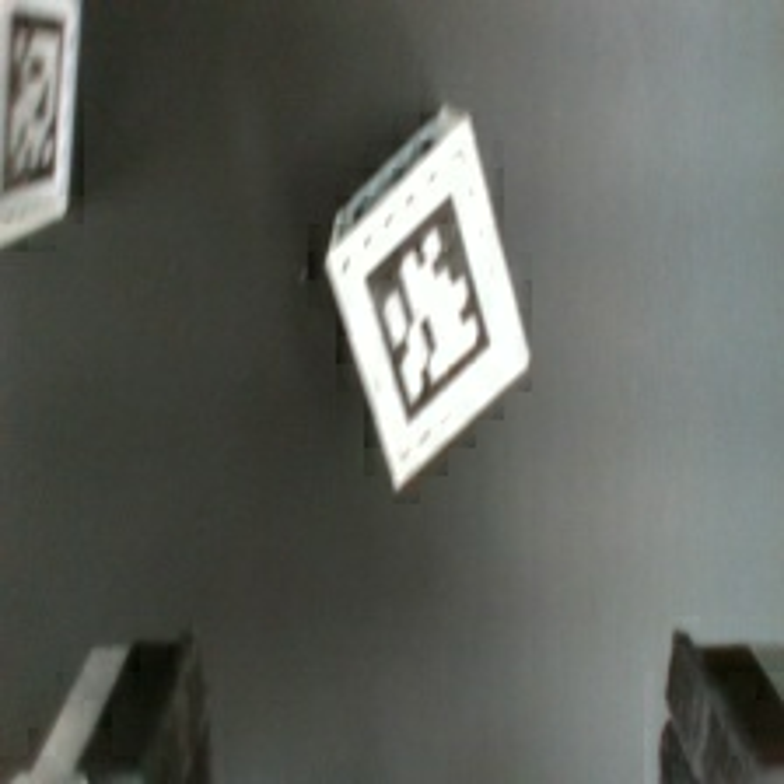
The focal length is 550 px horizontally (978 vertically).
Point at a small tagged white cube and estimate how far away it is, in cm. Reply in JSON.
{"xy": [418, 271], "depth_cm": 10.9}
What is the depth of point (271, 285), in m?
0.138
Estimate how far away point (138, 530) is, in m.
0.146
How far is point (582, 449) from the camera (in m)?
0.150
